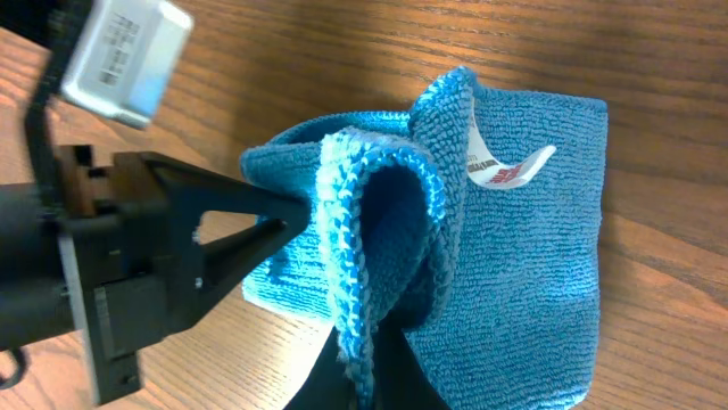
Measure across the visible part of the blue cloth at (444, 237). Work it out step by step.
Actual span ≈ 13.3 cm
Edges: (303, 232), (597, 243)
Apparent span = √((597 - 303)² + (243 - 232)²) = 294 px
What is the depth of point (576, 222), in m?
0.15
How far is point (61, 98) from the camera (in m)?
0.11
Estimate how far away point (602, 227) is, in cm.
15.6
